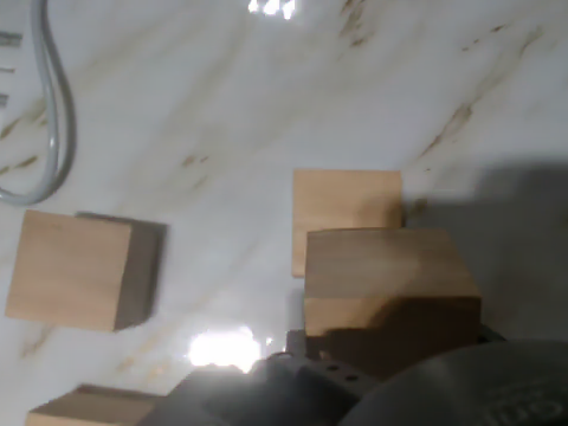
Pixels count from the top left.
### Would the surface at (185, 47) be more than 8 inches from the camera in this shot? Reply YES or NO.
YES.

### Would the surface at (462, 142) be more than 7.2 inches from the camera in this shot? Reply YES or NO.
YES.

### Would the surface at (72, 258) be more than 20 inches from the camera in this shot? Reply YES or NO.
NO.

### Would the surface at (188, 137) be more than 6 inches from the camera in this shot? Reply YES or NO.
YES.

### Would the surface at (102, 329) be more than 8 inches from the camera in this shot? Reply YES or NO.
YES.

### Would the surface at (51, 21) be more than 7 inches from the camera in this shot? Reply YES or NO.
YES.

